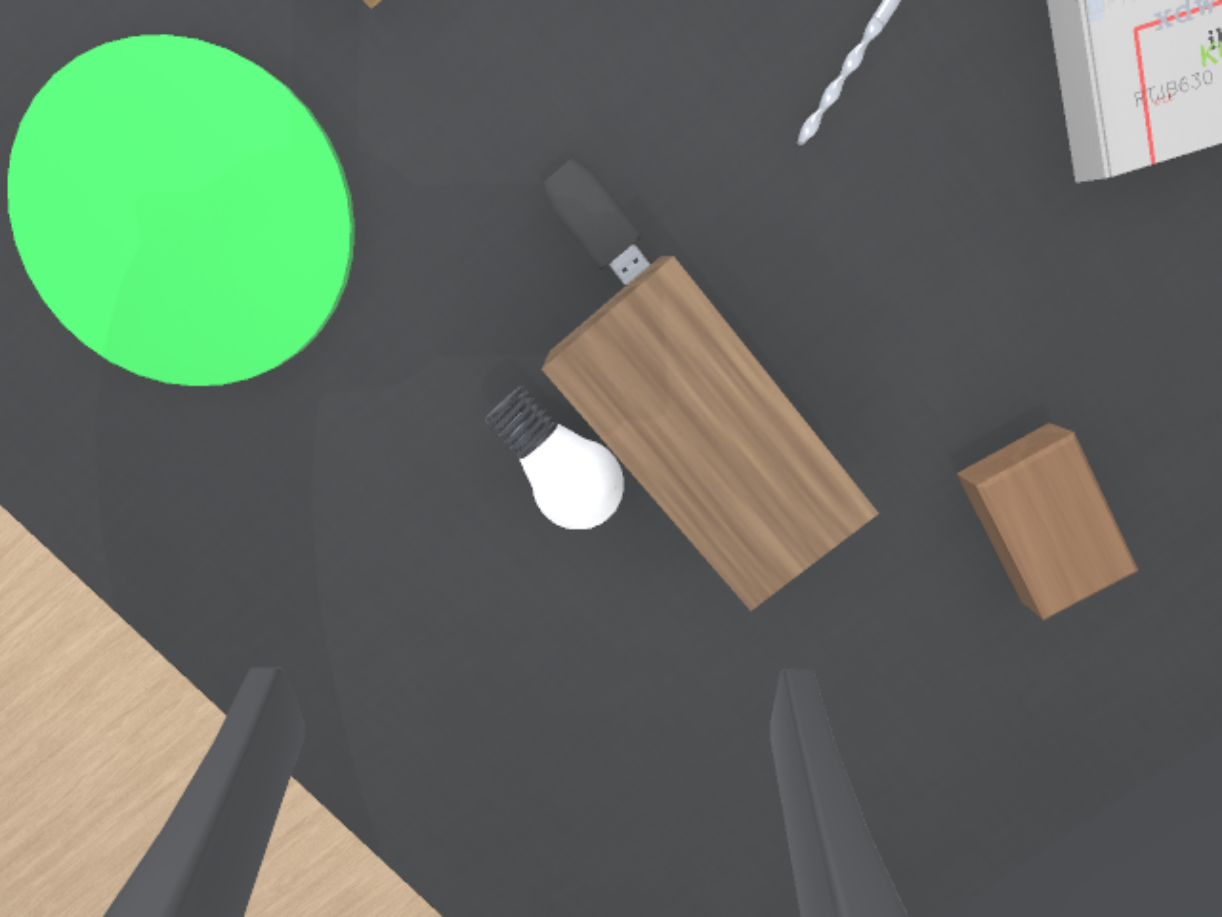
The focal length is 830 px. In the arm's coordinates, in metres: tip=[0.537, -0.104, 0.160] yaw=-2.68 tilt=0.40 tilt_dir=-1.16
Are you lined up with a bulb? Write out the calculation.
Bulb: at (560, 465)
Going straight down, the gripper lands at: (564, 486)
Error right in the image ~ -0.001 m
Error up in the image ~ 0.005 m
Image right, in the arm's axes = (cos(yaw), sin(yaw)) = (cos(-2.68), sin(-2.68)) = (-0.895, -0.445)
Image up, in the arm's axes = (-sin(yaw), cos(yaw)) = (0.445, -0.895)
Move = error right * image right + error up * image up = -0.001 * (-0.895, -0.445) + 0.005 * (0.445, -0.895) = (0.003, -0.004) m
New position = tip + move = (0.537, -0.104) + (0.003, -0.004) = (0.540, -0.108) m
Length of the move = sqrt(0.003**2 + (-0.004)**2) = 0.005 m
Lined up (within 0.02 m)? 0.005 < 0.02, so yes
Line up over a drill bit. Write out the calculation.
Drill bit: at (848, 67)
Going straight down, the gripper lands at: (564, 486)
Error right in the image ~ 0.071 m
Error up in the image ~ 0.101 m
Image right, in the arm's axes = (cos(yaw), sin(yaw)) = (cos(-2.68), sin(-2.68)) = (-0.895, -0.445)
Image up, in the arm's axes = (-sin(yaw), cos(yaw)) = (0.445, -0.895)
Move = error right * image right + error up * image up = 0.071 * (-0.895, -0.445) + 0.101 * (0.445, -0.895) = (-0.019, -0.122) m
New position = tip + move = (0.537, -0.104) + (-0.019, -0.122) = (0.518, -0.226) m
Length of the move = sqrt((-0.019)**2 + (-0.122)**2) = 0.123 m
Already lined up (within 0.02 m)? 0.123 >= 0.02, so no
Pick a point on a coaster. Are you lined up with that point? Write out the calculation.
Coaster: at (180, 211)
Going straight down, the gripper lands at: (564, 486)
Error right in the image ~ -0.096 m
Error up in the image ~ 0.067 m
Image right, in the arm's axes = (cos(yaw), sin(yaw)) = (cos(-2.68), sin(-2.68)) = (-0.895, -0.445)
Image up, in the arm's axes = (-sin(yaw), cos(yaw)) = (0.445, -0.895)
Move = error right * image right + error up * image up = -0.096 * (-0.895, -0.445) + 0.067 * (0.445, -0.895) = (0.116, -0.017) m
New position = tip + move = (0.537, -0.104) + (0.116, -0.017) = (0.653, -0.121) m
Length of the move = sqrt(0.116**2 + (-0.017)**2) = 0.117 m
Lined up (within 0.02 m)? 0.117 >= 0.02, so no
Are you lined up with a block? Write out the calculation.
Block: at (707, 432)
Going straight down, the gripper lands at: (564, 486)
Error right in the image ~ 0.034 m
Error up in the image ~ 0.017 m
Image right, in the arm's axes = (cos(yaw), sin(yaw)) = (cos(-2.68), sin(-2.68)) = (-0.895, -0.445)
Image up, in the arm's axes = (-sin(yaw), cos(yaw)) = (0.445, -0.895)
Move = error right * image right + error up * image up = 0.034 * (-0.895, -0.445) + 0.017 * (0.445, -0.895) = (-0.023, -0.030) m
New position = tip + move = (0.537, -0.104) + (-0.023, -0.030) = (0.514, -0.134) m
Length of the move = sqrt((-0.023)**2 + (-0.030)**2) = 0.038 m
Lined up (within 0.02 m)? 0.038 >= 0.02, so no
